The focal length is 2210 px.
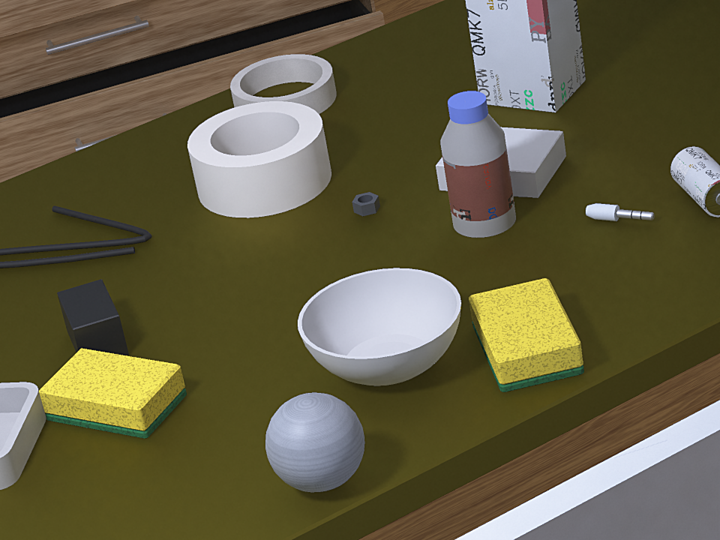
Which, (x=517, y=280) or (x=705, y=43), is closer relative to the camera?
(x=517, y=280)

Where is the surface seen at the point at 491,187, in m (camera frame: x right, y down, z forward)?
(0.103, -0.064, 1.728)

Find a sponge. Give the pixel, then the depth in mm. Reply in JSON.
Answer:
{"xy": [526, 335], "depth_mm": 1569}

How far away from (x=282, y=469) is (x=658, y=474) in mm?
401

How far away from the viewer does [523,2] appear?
186.5 cm

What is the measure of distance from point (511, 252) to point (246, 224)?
0.775ft

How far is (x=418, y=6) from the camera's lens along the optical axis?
408.4 centimetres

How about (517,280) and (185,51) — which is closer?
(517,280)

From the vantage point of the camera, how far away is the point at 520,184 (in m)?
1.787

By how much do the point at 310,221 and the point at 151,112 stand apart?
62.43 inches

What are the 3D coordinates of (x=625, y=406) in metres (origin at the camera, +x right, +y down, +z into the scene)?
(0.349, 0.179, 2.909)

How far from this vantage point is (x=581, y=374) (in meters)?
1.566

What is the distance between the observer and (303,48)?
133.62 inches

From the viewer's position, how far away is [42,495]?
1.542 metres

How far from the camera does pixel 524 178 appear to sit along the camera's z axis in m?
1.783

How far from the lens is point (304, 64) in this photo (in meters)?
2.027

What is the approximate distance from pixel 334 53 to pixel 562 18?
27.2 centimetres

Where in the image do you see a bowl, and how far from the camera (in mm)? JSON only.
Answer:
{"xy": [381, 325], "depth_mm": 1643}

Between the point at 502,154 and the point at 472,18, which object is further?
the point at 472,18
